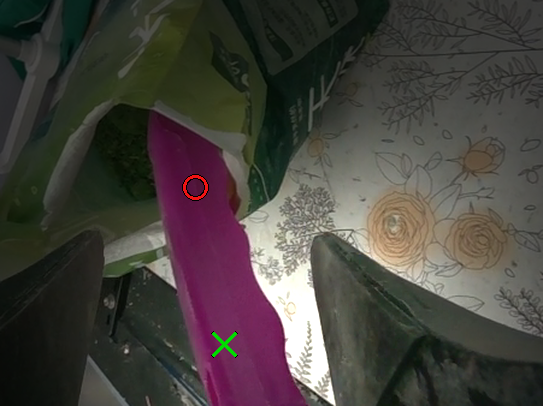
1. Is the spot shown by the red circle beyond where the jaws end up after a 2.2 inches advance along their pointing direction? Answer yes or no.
No
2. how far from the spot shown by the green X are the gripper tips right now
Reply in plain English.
The straight-line distance between the gripper tips and the spot shown by the green X is 1.1 inches.
